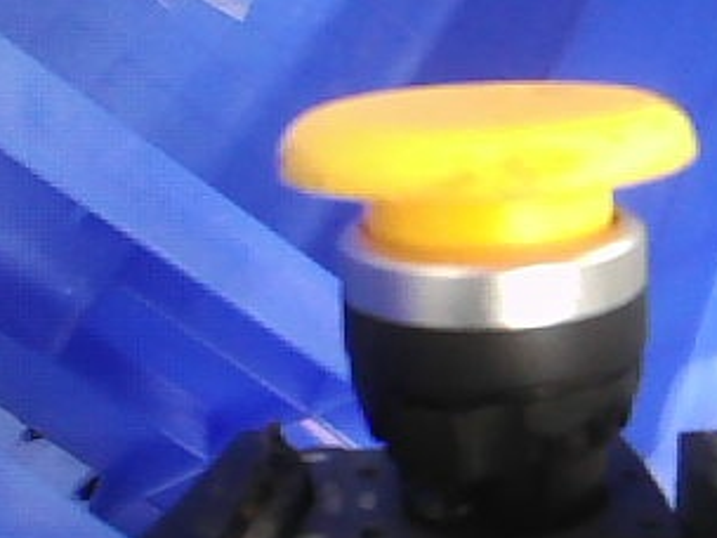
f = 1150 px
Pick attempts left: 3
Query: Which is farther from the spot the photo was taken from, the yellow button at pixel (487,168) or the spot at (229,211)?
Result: the spot at (229,211)
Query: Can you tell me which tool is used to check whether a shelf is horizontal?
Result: A spirit level
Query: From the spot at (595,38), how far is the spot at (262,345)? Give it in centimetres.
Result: 28.6 cm
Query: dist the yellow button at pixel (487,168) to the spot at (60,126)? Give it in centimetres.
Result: 10.3 cm
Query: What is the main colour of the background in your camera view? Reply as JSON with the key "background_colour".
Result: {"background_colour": "blue"}
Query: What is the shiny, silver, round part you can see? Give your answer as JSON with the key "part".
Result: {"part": "metal ring"}
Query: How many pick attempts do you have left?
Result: I have 3 pick attempts left.
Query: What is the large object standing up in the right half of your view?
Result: It is a mushroom-head push button with a yellow top and a black body.
